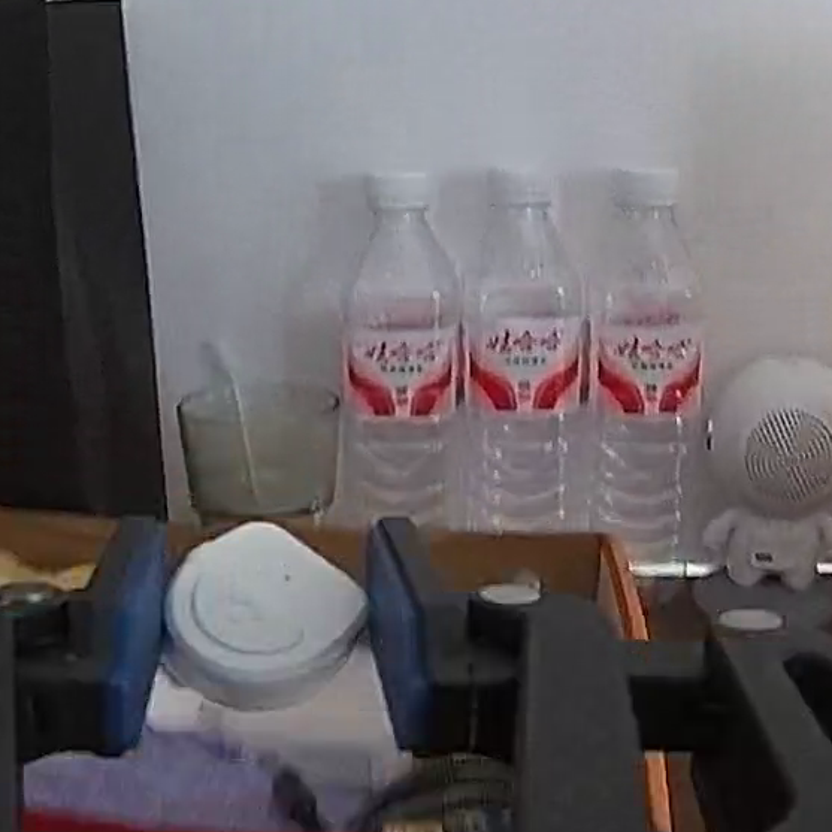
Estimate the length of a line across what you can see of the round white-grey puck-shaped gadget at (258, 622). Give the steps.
Physical size ≈ 2.3 cm
Endpoints: (175, 571), (340, 674)
Size in the image = √((340 − 175)² + (674 − 571)²) = 195 px
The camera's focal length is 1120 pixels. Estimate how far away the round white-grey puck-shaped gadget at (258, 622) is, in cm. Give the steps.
Depth = focal length × physical size ÷ size in the image = 1120 × 2.3 ÷ 195 = 13.2 cm
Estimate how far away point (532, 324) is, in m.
0.542
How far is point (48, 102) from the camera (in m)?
0.514
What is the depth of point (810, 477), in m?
0.499
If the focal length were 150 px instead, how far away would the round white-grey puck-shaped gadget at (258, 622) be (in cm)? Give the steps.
Depth = focal length × physical size ÷ size in the image = 150 × 2.3 ÷ 195 = 1.8 cm
